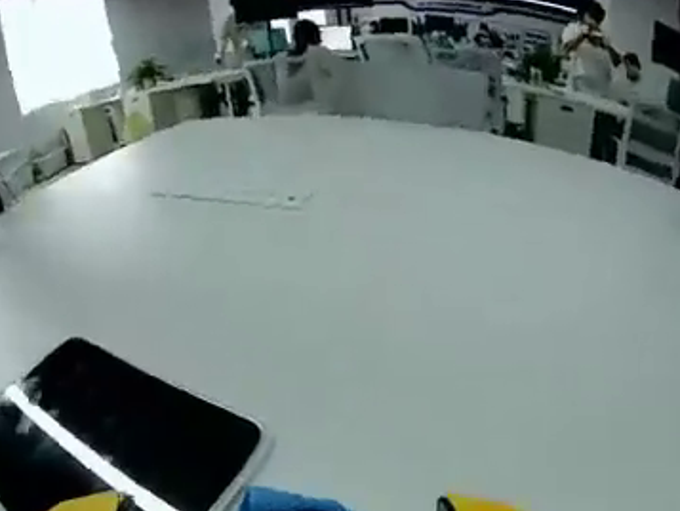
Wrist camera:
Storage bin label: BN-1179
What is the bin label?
The bin label is BN-1179.
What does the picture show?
It shows a white table in an office, with a flat black-screened device on it and people and desks in the background.
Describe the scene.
A wide white table fills most of the view, with a dark-screened device at the lower left and bits of yellow and blue along the bottom edge. Behind it is an office with desks, monitors, plants and a few people. A bright window is at the upper left.
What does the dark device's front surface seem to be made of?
Glossy glass or plastic
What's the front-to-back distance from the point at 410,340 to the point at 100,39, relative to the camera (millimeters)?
3410 millimeters
